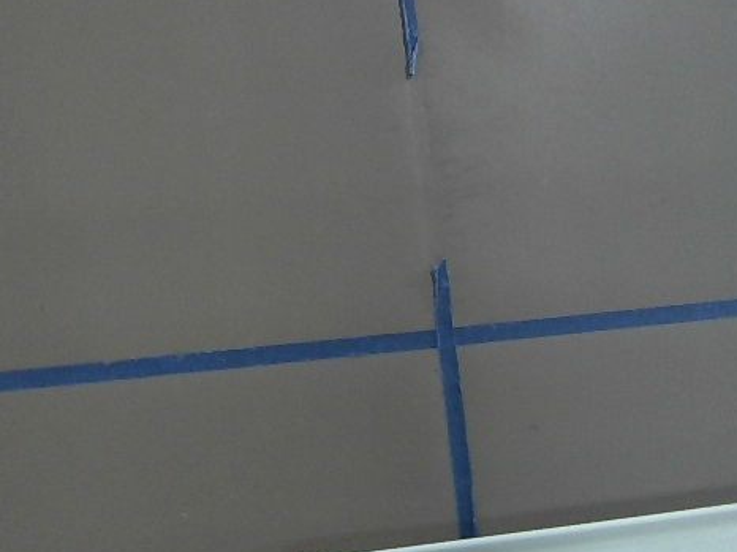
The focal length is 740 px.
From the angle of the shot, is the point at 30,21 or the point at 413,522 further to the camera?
the point at 30,21

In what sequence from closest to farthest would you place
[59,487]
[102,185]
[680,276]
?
[59,487]
[102,185]
[680,276]

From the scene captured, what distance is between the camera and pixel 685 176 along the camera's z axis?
16.22 inches

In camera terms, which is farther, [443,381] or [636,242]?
[636,242]

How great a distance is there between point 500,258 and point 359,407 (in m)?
0.11

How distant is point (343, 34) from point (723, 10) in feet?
0.76

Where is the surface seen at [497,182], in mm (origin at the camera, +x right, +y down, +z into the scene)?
(70, -50, 396)

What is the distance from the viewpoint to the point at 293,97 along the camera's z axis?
1.287 ft

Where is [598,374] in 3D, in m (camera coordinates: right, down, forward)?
(0.121, 0.052, 0.383)

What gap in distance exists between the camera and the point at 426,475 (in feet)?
1.18

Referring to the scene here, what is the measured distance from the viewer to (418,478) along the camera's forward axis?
1.180 feet

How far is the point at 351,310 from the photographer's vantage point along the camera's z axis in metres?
0.37

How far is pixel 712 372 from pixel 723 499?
66mm

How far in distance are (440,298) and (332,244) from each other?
0.06m

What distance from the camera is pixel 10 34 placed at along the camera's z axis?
0.38m

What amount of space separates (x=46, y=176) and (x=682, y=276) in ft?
1.10

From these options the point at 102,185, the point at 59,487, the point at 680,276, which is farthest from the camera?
the point at 680,276

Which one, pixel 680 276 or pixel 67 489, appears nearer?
pixel 67 489

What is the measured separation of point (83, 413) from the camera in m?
0.35

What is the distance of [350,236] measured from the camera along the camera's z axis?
0.38 metres

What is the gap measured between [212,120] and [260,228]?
62mm

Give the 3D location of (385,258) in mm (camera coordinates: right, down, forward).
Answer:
(9, -9, 380)

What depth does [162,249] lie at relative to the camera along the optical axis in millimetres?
367
